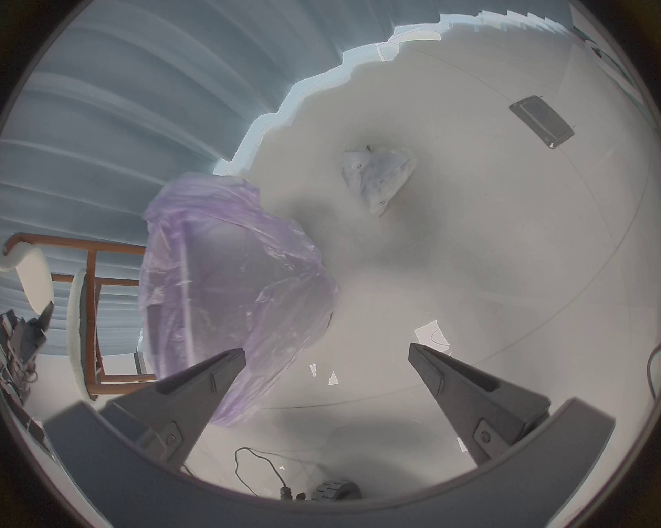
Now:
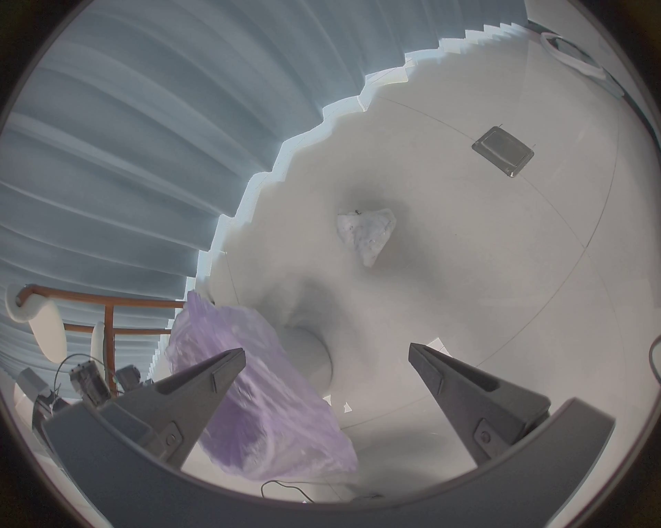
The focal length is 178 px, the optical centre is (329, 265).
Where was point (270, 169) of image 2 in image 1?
[275, 110]
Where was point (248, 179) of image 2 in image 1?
[252, 120]
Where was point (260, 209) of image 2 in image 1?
[261, 152]
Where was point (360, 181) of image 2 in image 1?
[377, 123]
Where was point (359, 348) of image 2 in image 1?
[350, 314]
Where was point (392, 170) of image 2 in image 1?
[416, 115]
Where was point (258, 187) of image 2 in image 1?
[263, 129]
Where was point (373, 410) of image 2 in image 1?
[356, 390]
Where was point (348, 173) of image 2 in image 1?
[364, 115]
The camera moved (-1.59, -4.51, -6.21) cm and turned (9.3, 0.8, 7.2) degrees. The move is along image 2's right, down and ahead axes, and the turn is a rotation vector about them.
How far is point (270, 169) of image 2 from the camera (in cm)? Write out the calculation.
Match in image 1: (275, 110)
Lens distortion: too large to triangulate
Estimated depth: about 55.1 cm
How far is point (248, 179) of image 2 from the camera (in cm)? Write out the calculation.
Match in image 1: (252, 120)
Lens distortion: too large to triangulate
Estimated depth: about 60.5 cm
